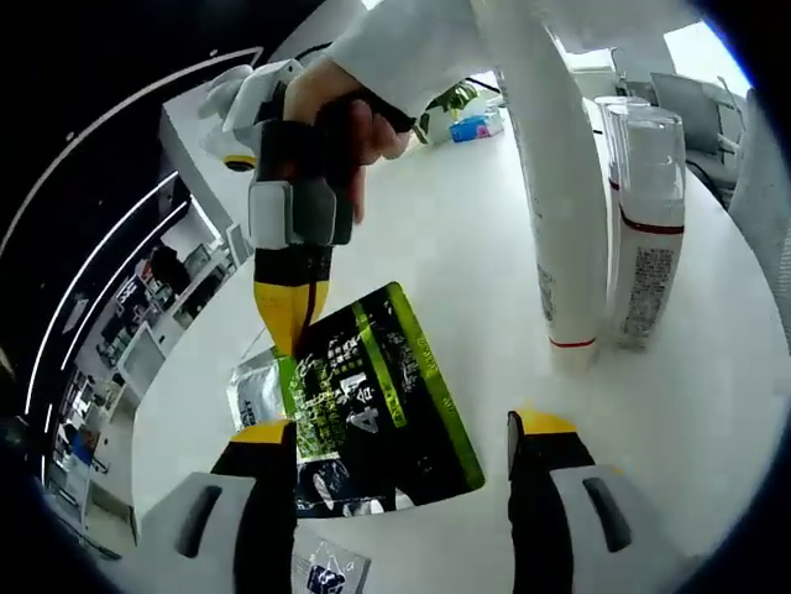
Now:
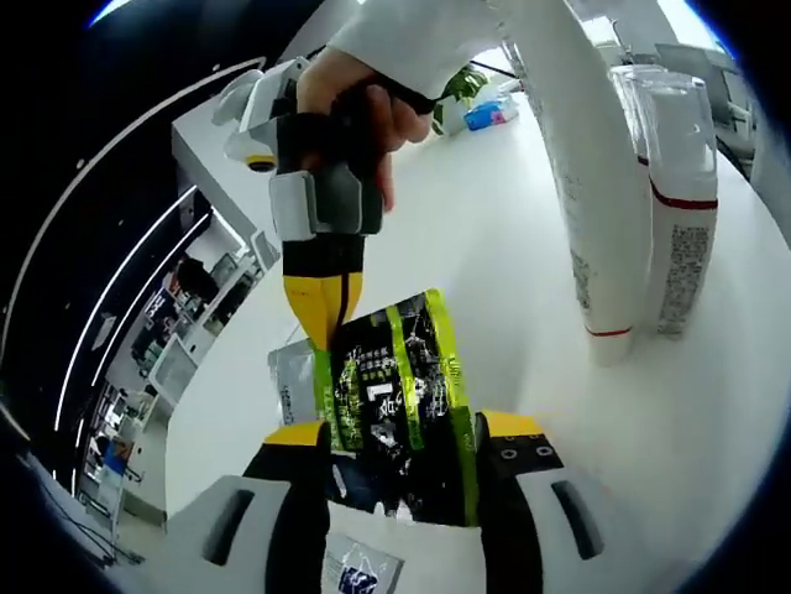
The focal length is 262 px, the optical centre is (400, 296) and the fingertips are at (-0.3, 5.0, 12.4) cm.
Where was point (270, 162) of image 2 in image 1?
[250, 164]
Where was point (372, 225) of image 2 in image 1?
[342, 237]
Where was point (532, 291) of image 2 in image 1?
[499, 301]
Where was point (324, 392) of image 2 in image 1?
[291, 395]
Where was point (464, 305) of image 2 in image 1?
[429, 304]
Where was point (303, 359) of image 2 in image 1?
[265, 371]
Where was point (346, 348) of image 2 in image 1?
[312, 349]
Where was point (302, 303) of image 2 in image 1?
[270, 308]
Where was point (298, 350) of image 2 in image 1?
[260, 363]
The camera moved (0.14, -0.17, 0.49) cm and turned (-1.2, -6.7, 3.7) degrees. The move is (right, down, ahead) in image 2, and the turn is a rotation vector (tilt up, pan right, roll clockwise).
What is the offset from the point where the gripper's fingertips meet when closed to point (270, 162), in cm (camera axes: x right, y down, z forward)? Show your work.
In image 1: (250, 164)
Lens distortion: too large to triangulate
Depth ≈ 14.6 cm
Right of the camera ≈ -8.9 cm
Down from the camera ≈ -9.2 cm
From the fingertips = (right, down, depth) − fingertips = (-8.9, -9.2, 14.6) − (-0.3, 5.0, 12.4) = (-8.6, -14.2, 2.2) cm
Between the fingers? no
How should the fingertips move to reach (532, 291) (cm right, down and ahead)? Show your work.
In image 1: (499, 301)
Lens distortion: small
Without the rotation = (499, 301) rotated by (1.2, 6.7, -3.7) degrees = (536, 288)
Disparity in x = 536 − 532 = 4 px, too small to triangulate
Depth ≈ 16.6 cm
Right of the camera ≈ 9.2 cm
Down from the camera ≈ -0.4 cm
From the fingertips = (right, down, depth) − fingertips = (9.2, -0.4, 16.6) − (-0.3, 5.0, 12.4) = (9.5, -5.4, 4.2) cm
Between the fingers? no
